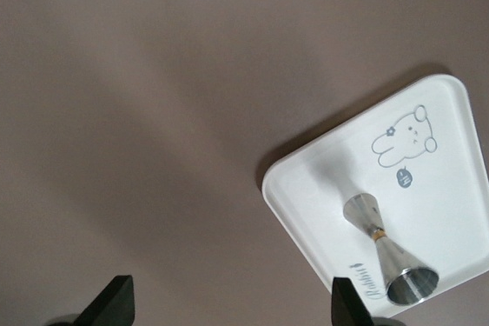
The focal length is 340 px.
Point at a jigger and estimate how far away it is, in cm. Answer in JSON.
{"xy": [410, 281], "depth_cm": 28.4}
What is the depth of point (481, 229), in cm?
42.8
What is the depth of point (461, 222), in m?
0.42
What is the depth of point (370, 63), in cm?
30.7
